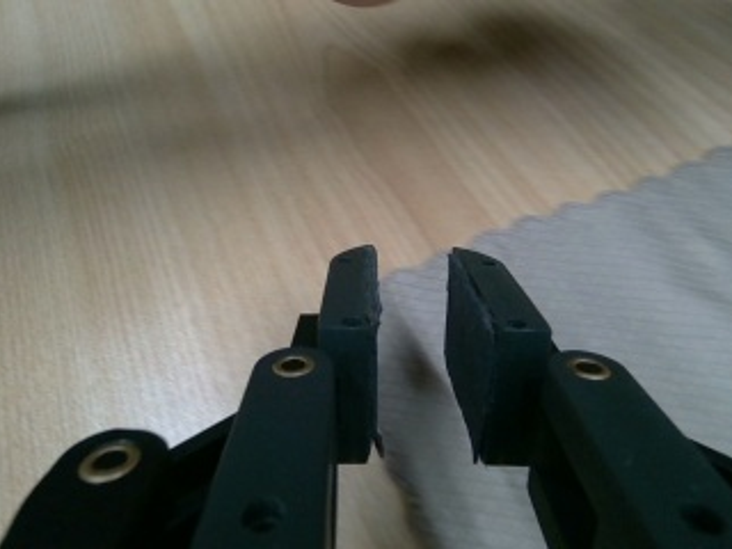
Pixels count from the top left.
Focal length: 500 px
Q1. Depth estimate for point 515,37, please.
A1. 0.19 m.

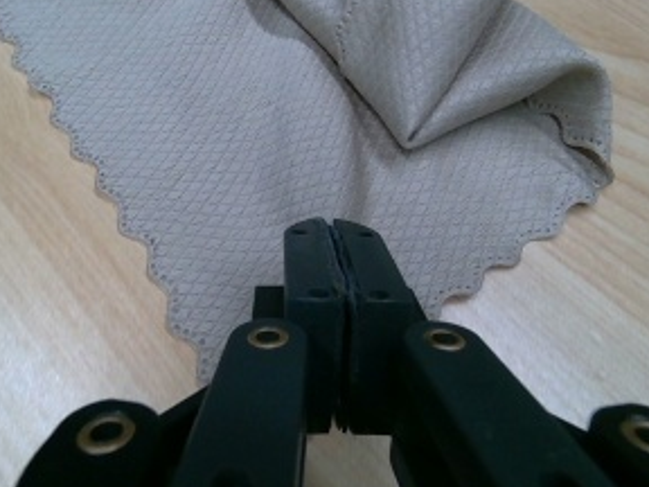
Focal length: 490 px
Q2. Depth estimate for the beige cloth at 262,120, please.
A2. 0.13 m.

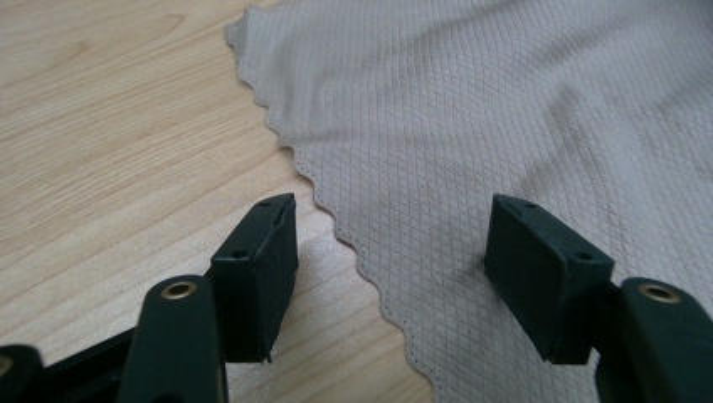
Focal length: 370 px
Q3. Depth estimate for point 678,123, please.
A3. 0.13 m.

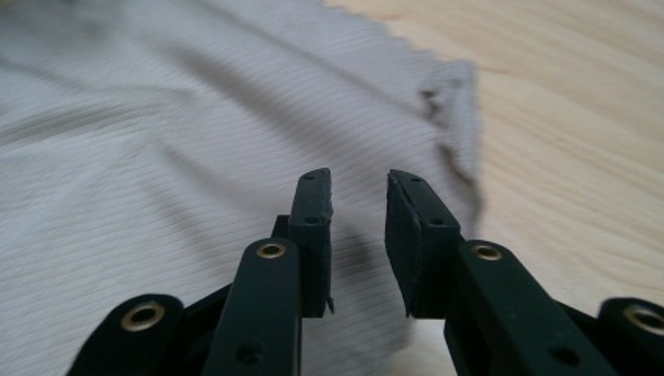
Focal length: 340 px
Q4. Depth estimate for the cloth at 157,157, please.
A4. 0.14 m.

